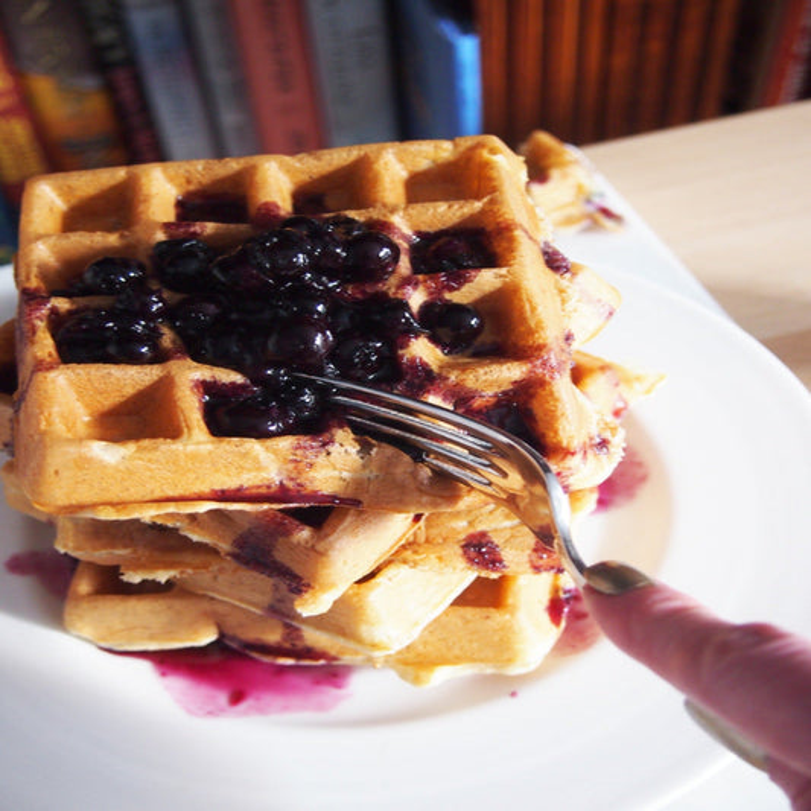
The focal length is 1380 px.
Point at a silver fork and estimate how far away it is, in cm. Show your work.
Location: (508, 487)
Endpoints: (308, 378), (764, 752)
Apparent size = sqrt((764 - 308)^2 + (752 - 378)^2) = 590 px
Physical size: about 11.5 cm
Depth = focal length * physical size / apparent size = 1380 * 11.5 / 590 = 26.9 cm
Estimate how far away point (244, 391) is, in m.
0.280
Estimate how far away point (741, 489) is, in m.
0.335
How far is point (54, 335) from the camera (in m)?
0.291
